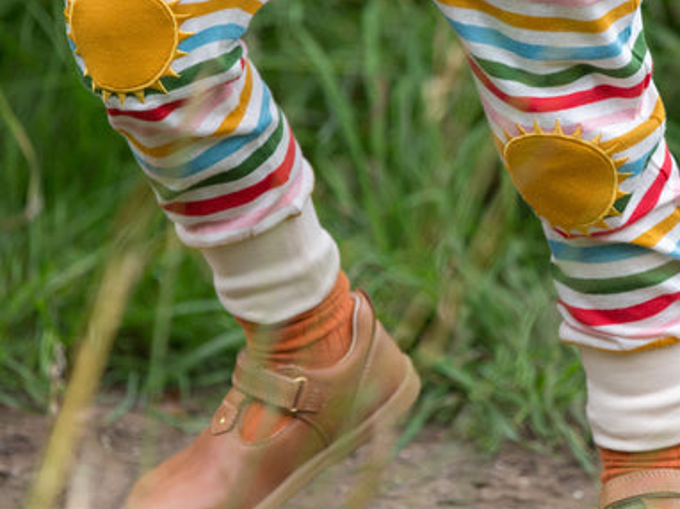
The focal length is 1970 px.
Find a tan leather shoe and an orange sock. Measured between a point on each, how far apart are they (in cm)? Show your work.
Tan leather shoe: pixel (278, 460), depth ≈ 95.6 cm
Orange sock: pixel (298, 349), depth ≈ 96.4 cm
Offset in the image plane ≈ 5.3 cm
Depth offset = 96.4 - 95.6 = 0.8 cm
Distance = √(offset in the image plane² + depth offset²) = √(5.3² + 0.8²) = 5.4 cm
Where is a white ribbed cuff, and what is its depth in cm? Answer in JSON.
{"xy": [276, 269], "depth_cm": 93.5}
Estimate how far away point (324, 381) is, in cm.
96.6
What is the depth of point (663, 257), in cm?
89.5
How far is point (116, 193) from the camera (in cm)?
127.1
